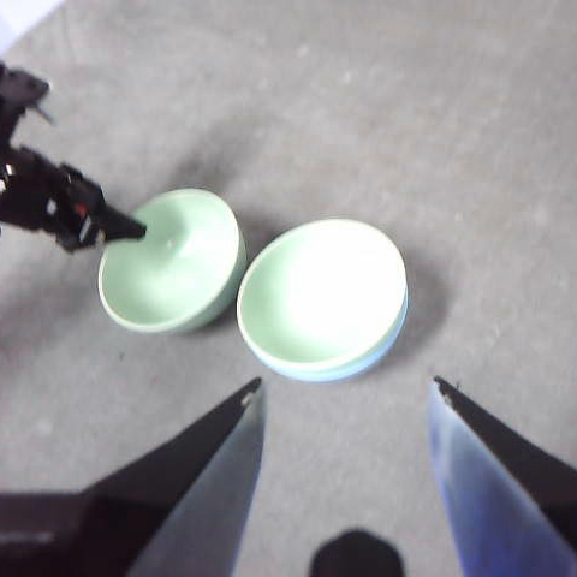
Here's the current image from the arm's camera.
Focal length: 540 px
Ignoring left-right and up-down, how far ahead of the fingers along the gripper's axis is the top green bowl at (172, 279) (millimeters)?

Something like 367 millimeters.

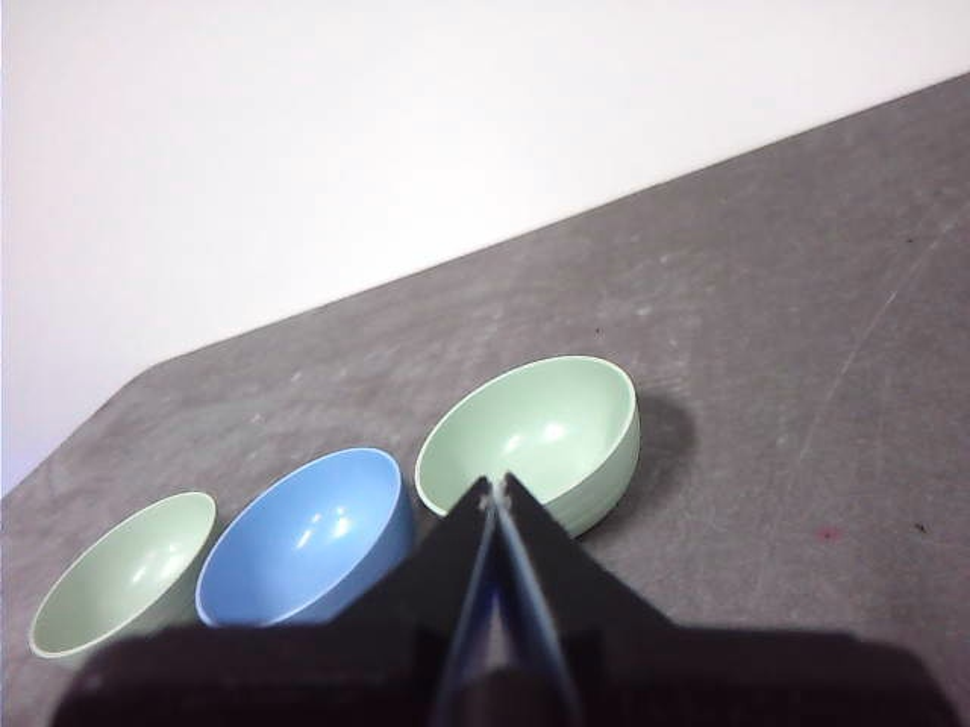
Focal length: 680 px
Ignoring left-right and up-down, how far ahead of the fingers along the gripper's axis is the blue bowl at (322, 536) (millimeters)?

Something like 271 millimeters.

